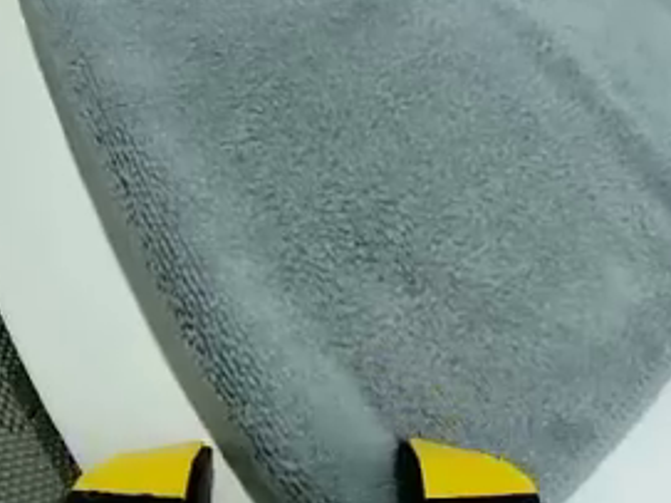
Question: What's the as-the-crow-flies distance from the surface at (590,375) to the surface at (147,142)? Tell me briefly.
Answer: They're about 0.15 metres apart.

Question: Which lies at the greater depth: the surface at (323,457) or the surface at (238,137)? Tell me briefly.
Answer: The surface at (238,137) is farther.

Question: How much distance separates the camera from the surface at (590,375)? Tell me briefly.
Answer: Approximately 0.14 metres.

